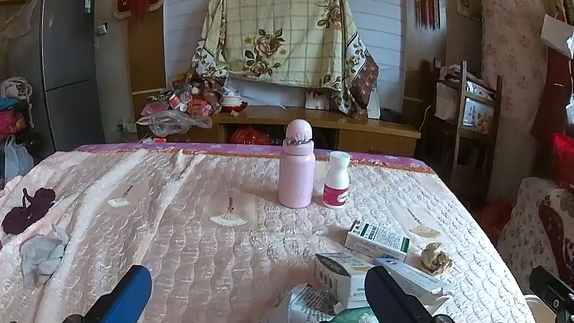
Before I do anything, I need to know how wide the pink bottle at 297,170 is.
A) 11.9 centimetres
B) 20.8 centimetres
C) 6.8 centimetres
C)
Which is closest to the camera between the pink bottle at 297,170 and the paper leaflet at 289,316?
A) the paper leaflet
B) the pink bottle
A)
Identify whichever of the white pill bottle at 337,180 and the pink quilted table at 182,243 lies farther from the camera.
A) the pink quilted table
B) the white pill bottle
B)
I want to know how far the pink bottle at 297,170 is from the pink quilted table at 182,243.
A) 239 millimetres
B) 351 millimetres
A)
